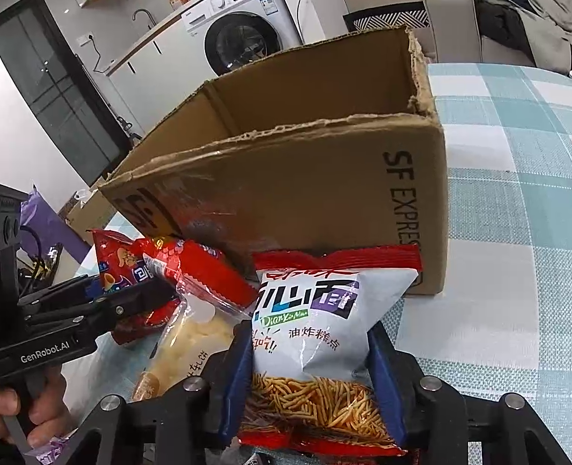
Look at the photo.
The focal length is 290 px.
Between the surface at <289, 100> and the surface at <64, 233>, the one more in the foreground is the surface at <289, 100>.
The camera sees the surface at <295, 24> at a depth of 4.4 feet.
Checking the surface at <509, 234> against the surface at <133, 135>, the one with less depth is the surface at <509, 234>.
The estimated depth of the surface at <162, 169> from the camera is 0.5 feet.
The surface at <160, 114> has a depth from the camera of 8.5 feet.
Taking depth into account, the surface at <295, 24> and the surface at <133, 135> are 7.6 feet apart.
